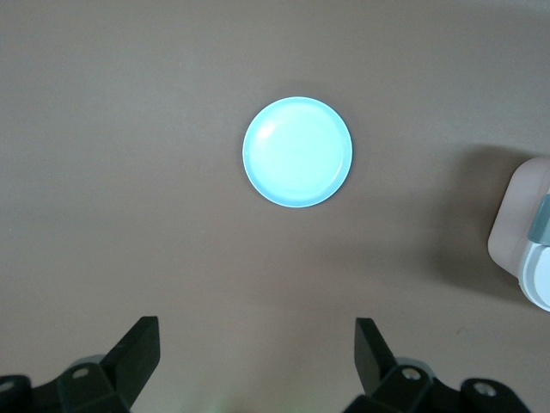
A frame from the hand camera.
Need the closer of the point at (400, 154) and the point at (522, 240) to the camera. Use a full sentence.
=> Of the two, the point at (400, 154) and the point at (522, 240), the one nearest the camera is the point at (522, 240).
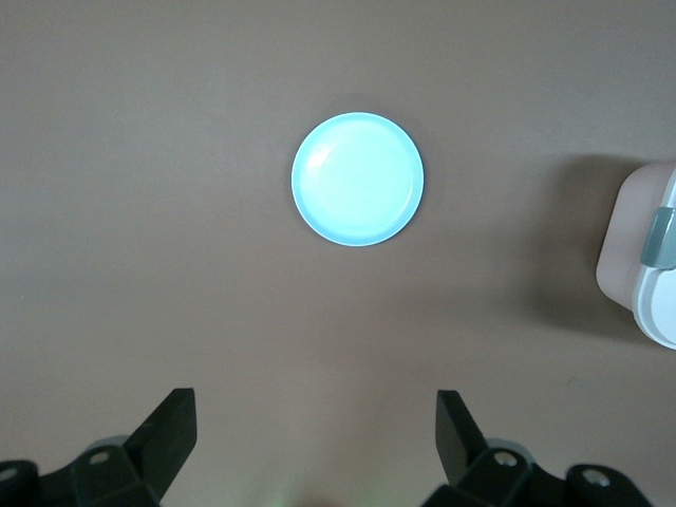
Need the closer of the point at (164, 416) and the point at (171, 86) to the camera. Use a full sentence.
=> Of the two, the point at (164, 416) and the point at (171, 86), the one nearest the camera is the point at (164, 416).
